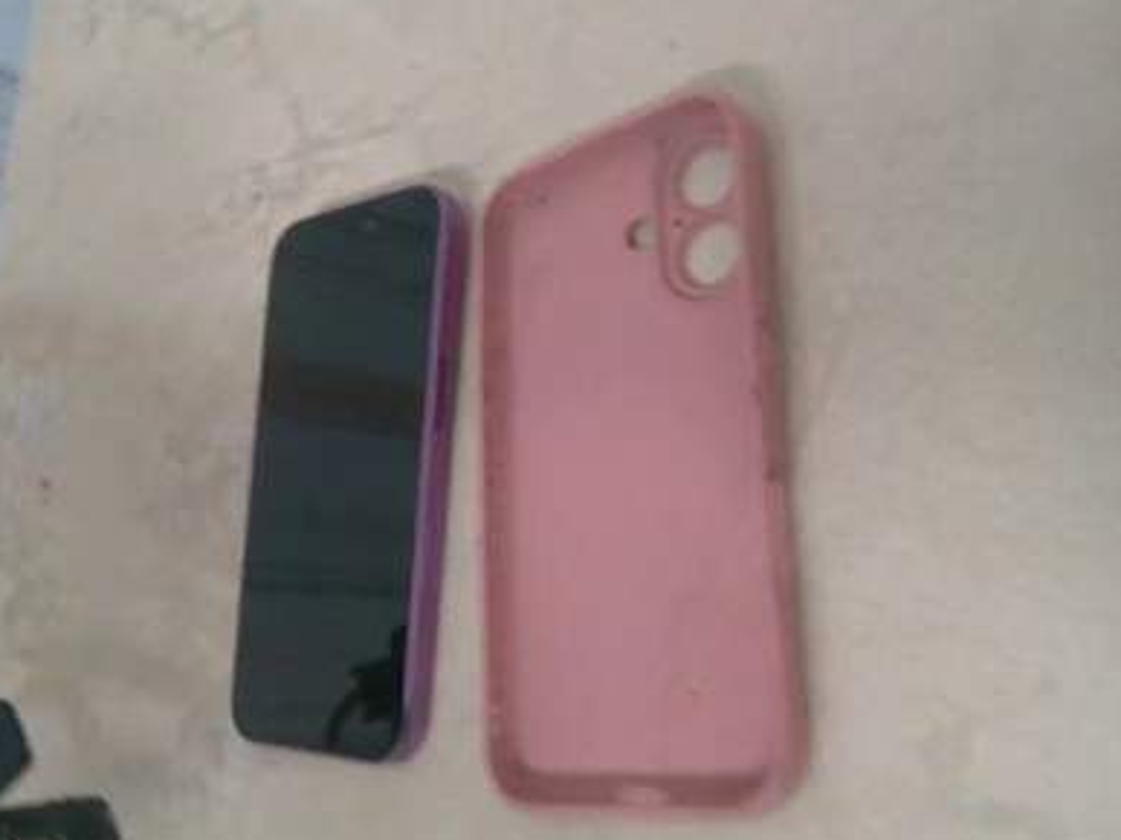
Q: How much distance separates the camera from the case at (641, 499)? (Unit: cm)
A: 25 cm.
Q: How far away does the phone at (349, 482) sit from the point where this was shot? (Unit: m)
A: 0.30 m.
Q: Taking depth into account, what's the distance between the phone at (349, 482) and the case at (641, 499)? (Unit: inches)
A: 3 in.
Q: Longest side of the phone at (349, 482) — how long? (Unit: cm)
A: 15 cm.
